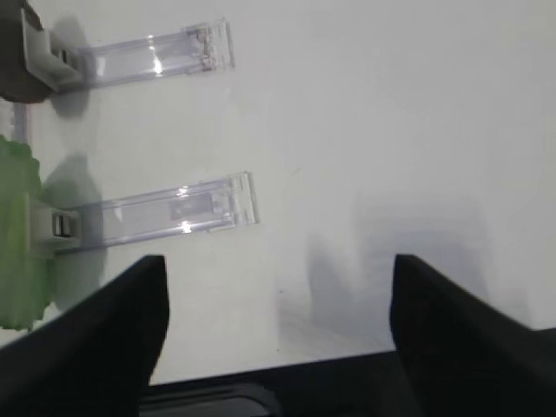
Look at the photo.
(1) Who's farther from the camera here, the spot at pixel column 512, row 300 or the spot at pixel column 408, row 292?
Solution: The spot at pixel column 512, row 300
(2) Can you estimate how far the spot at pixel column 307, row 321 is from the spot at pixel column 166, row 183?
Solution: ~5.6 in
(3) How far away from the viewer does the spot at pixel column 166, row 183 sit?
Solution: ~12.5 in
